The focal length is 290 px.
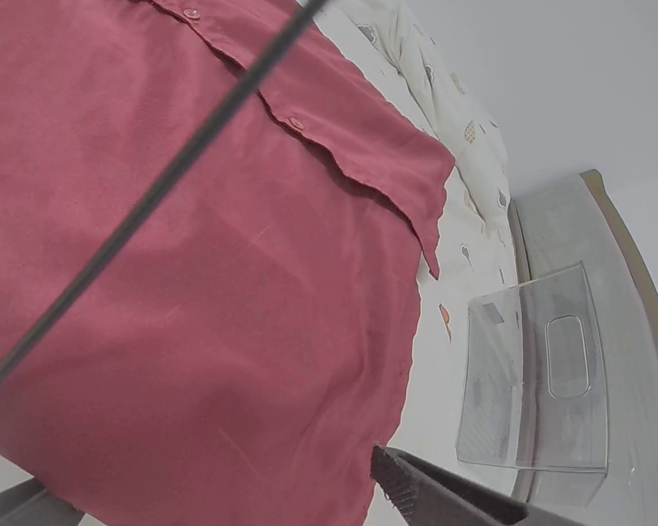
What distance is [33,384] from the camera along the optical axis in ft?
0.17

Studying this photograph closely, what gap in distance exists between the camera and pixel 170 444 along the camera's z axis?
77 mm

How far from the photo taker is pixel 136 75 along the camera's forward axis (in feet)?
0.39

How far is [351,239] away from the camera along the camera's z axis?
0.643 feet

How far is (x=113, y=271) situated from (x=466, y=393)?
351 millimetres

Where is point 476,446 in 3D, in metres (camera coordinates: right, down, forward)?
(0.164, 0.177, 0.265)

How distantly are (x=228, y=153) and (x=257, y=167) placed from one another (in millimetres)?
19

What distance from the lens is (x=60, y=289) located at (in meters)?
0.07

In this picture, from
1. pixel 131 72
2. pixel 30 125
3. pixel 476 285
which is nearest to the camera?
pixel 30 125

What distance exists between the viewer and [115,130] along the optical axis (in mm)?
101

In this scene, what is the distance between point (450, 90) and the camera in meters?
0.55

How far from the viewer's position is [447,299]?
322 millimetres

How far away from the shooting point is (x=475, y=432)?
0.28 m

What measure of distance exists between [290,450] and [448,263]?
11.95 inches

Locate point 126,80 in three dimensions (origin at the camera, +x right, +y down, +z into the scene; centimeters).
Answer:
(-9.2, -9.7, 11.3)

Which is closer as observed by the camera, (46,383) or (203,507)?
(46,383)

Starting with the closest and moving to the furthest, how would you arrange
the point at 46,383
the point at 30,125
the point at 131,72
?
the point at 46,383 → the point at 30,125 → the point at 131,72

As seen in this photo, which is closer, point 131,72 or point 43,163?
point 43,163

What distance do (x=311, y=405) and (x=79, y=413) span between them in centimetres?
9.9

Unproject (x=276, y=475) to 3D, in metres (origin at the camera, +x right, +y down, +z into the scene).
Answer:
(-0.018, 0.089, 0.104)

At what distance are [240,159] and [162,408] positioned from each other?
12.7cm

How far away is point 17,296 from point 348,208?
190 millimetres

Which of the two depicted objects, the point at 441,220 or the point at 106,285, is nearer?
the point at 106,285
